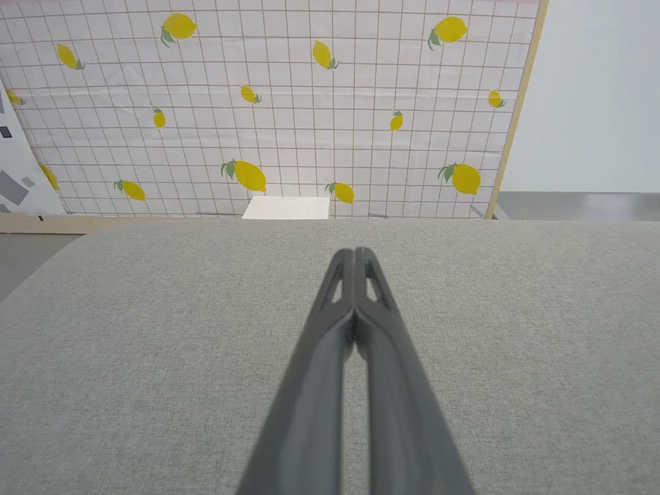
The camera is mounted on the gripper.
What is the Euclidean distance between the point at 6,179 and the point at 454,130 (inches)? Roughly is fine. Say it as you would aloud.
Fifty inches

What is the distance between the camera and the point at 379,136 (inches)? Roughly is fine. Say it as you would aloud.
Thirty-three inches

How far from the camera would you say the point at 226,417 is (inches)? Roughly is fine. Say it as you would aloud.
Nine inches

